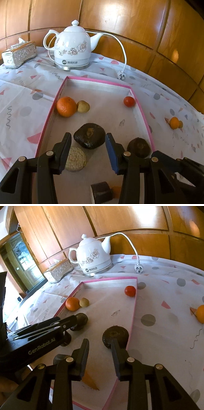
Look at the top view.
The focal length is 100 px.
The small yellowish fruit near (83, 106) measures 2.5 cm across.
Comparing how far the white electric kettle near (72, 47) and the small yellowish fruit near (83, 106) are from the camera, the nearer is the small yellowish fruit.
